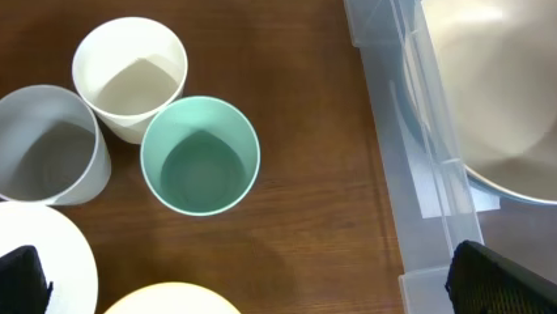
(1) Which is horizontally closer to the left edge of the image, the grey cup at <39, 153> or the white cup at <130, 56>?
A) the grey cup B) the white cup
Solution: A) the grey cup
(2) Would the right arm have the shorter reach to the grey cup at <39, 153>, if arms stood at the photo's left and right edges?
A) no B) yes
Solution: A) no
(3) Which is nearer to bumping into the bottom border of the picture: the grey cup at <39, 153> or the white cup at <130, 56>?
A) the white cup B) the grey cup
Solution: B) the grey cup
